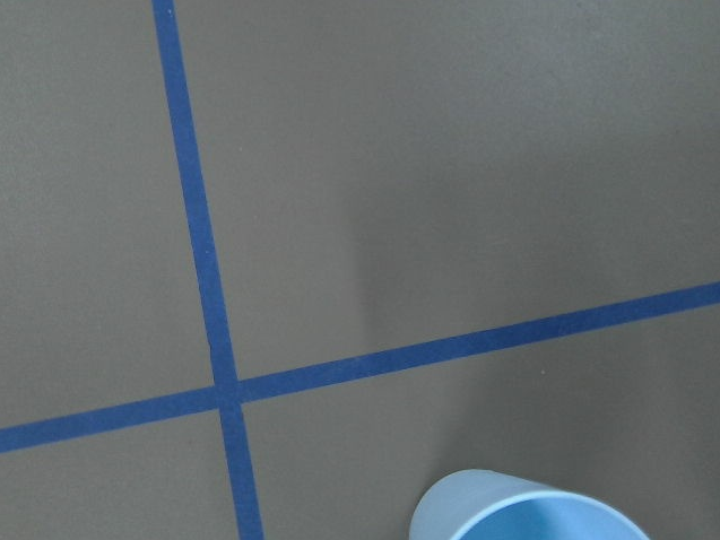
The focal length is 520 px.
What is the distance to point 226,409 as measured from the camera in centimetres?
23.4

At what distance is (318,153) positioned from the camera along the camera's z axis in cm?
25.2

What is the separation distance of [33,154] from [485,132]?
215mm

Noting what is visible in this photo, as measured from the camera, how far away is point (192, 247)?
0.24 metres

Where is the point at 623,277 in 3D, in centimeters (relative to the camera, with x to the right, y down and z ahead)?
(12.7, 0.4, 25.3)

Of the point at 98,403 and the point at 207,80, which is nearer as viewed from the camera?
the point at 98,403

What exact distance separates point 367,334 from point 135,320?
0.11 m

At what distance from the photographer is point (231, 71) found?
0.834 feet

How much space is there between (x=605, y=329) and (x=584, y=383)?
0.091 feet

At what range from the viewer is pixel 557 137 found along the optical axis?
260 millimetres

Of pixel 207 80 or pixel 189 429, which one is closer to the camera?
pixel 189 429

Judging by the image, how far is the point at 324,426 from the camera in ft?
0.78

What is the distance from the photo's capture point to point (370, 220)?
0.818ft

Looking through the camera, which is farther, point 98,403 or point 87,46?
point 87,46

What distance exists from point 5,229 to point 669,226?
0.32 meters

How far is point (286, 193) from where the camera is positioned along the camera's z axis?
9.78 inches

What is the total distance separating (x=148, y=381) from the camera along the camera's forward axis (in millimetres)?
234

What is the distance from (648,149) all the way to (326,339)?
0.19 metres

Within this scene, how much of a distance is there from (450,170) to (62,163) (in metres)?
0.18

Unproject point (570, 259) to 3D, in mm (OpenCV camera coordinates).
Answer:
(101, -5, 253)

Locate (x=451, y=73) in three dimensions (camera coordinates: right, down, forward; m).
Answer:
(0.045, -0.098, 0.261)
